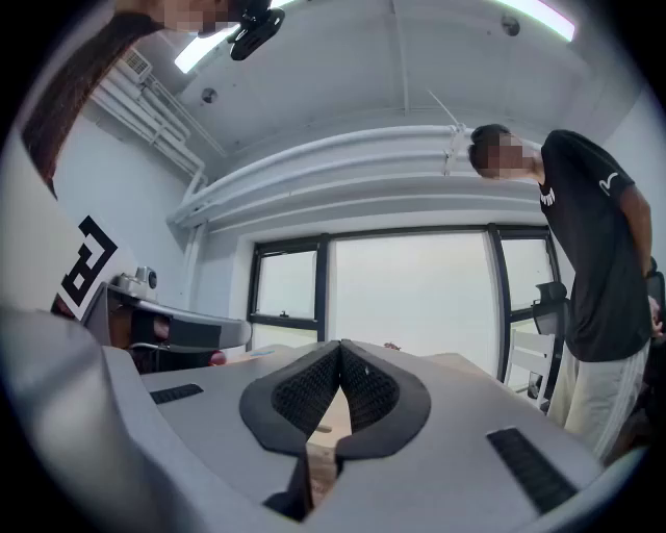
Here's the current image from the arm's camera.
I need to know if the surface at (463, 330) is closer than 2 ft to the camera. no
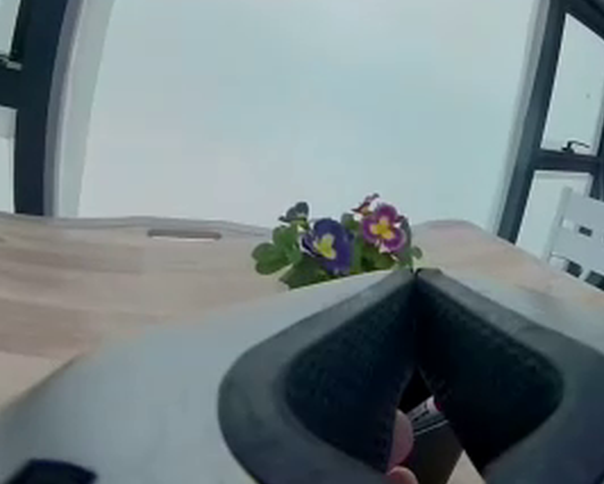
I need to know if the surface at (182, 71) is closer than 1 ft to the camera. no
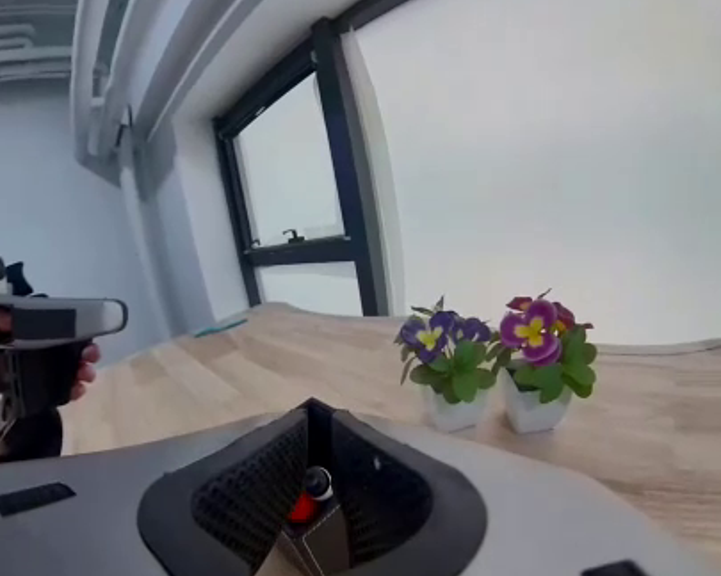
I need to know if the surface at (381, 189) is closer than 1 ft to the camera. no
